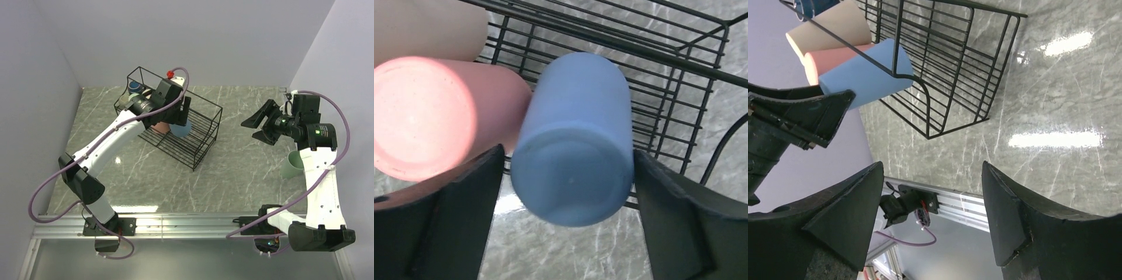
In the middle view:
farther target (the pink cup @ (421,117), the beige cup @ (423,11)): the beige cup
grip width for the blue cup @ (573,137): 57mm
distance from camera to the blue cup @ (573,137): 123mm
